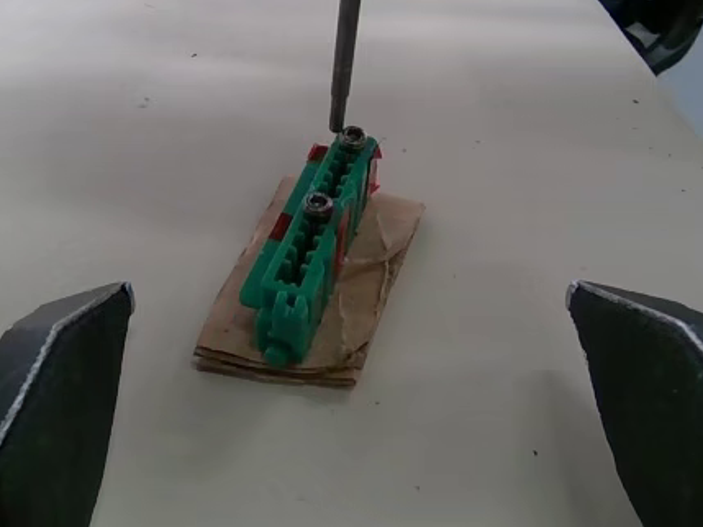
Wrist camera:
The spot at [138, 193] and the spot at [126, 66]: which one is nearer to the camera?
The spot at [138, 193]
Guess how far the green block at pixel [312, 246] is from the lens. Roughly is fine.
0.11 metres
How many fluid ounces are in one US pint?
There are 16 US fluid ounces in one US pint.
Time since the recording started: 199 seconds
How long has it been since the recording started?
It has been 199 seconds since the recording started.
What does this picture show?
It shows a green plastic part on a piece of cardboard, with a thin metal rod above it and dark gripper fingers on both sides.
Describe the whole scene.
A green plastic part with red marks and two round metal pieces on top rests on a brown cardboard stack on a pale surface. A thin dark metal rod comes down from above, near the far end of the part. Two dark gripper fingers show at the left and right edges.
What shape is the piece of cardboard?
The cardboard is roughly rectangular.
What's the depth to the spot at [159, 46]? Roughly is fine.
0.19 metres
